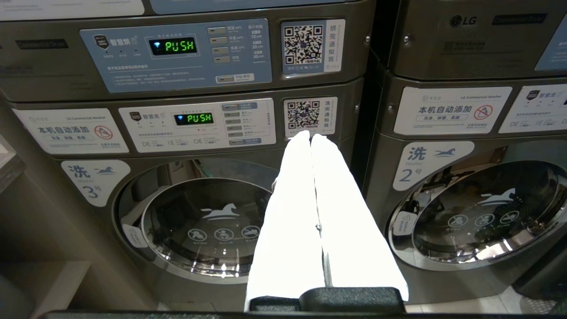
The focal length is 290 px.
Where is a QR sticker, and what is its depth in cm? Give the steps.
Location: (302, 36)
Edge pixels: (284, 44), (323, 44)
Apparent span = 323 - 284 = 39 px
Physical span ≈ 6.3 cm
Distance = focal length * physical span / apparent span = 290 * 6.3 / 39 = 46.8 cm
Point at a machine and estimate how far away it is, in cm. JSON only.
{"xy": [164, 101], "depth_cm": 51.9}
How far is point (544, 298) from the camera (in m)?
1.17
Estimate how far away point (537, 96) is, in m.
0.54
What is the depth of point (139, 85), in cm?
49.7
